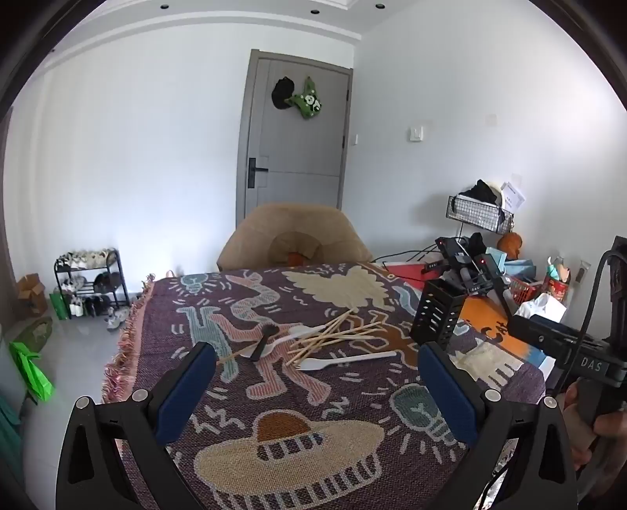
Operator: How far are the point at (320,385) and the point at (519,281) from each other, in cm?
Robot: 74.1 cm.
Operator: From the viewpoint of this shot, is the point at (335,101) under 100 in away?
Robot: Yes.
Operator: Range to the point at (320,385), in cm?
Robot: 32.3 cm.
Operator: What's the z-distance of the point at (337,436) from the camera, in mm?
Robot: 243 mm.
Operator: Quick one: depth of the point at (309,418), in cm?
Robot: 26.5 cm.
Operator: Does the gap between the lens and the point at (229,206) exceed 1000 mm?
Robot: Yes.
